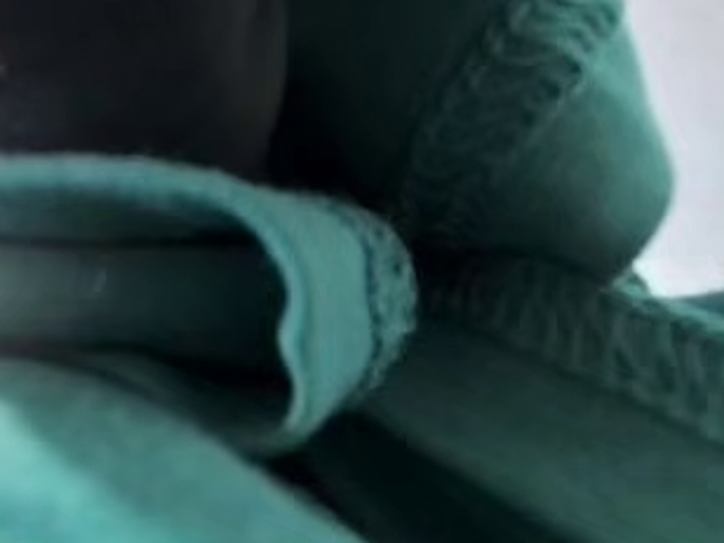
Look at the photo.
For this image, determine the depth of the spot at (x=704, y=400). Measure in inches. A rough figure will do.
3 in
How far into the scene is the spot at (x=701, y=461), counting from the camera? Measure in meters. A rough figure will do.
0.08 m
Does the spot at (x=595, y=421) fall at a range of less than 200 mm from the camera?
yes
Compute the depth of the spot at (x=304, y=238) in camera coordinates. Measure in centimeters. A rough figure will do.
7 cm
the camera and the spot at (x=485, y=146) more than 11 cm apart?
no
